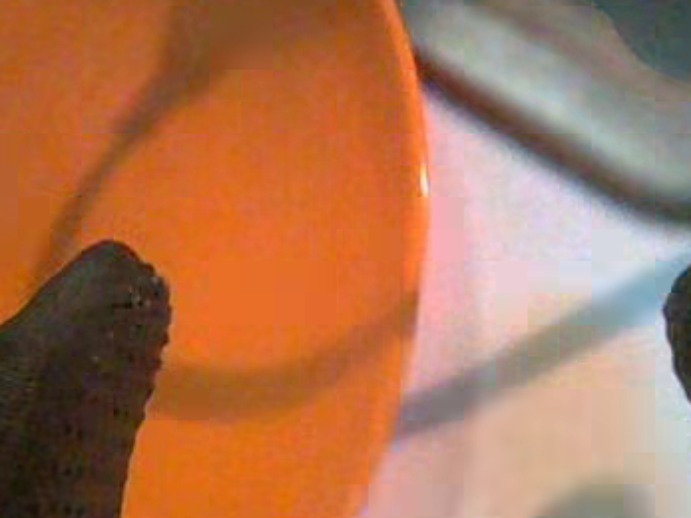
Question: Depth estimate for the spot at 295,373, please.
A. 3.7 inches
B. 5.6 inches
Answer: B

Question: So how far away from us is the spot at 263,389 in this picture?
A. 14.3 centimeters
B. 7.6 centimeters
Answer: A

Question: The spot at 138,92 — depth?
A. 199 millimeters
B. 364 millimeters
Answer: A

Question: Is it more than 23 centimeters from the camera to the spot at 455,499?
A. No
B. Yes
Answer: A

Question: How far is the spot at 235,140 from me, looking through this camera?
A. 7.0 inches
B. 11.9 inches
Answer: A

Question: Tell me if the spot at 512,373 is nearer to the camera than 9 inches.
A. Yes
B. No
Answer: A

